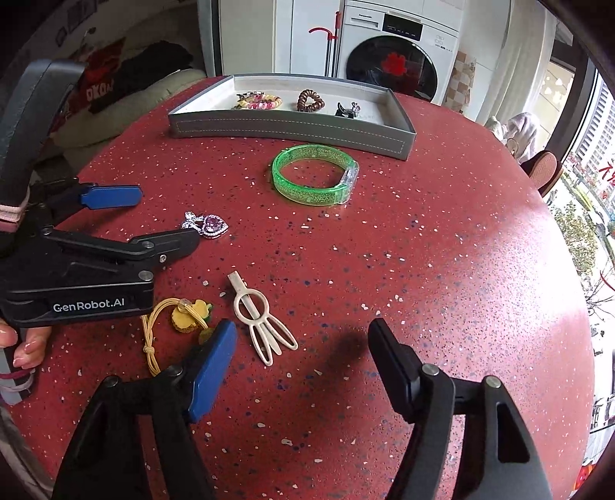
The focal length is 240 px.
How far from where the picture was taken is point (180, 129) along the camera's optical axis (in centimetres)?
23.2

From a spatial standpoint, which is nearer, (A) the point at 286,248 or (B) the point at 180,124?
(A) the point at 286,248

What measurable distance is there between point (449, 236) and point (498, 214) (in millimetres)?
111

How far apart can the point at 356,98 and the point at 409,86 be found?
0.980 m

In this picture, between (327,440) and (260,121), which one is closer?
(327,440)

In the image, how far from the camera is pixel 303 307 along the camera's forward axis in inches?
5.29

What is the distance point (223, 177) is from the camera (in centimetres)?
19.6

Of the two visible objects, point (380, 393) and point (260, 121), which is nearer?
point (380, 393)

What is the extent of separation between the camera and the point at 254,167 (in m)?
0.205

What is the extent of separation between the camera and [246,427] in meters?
0.096

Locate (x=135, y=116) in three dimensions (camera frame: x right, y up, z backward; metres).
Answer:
(-0.711, 0.631, -0.682)

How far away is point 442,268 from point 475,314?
0.143 feet

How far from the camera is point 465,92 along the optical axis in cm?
81.8

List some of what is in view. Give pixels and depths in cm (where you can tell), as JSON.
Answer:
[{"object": "green bangle", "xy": [313, 177]}, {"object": "yellow hair tie", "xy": [181, 315]}, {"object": "cream hair clip", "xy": [261, 319], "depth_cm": 12.3}, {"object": "grey tray", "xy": [292, 129], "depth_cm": 22.2}]

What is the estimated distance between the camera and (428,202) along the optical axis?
0.192 meters

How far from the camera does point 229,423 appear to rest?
0.096 metres

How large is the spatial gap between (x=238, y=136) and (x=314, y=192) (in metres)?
0.144

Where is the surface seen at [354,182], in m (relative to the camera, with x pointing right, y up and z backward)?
(0.043, 0.065, -0.181)
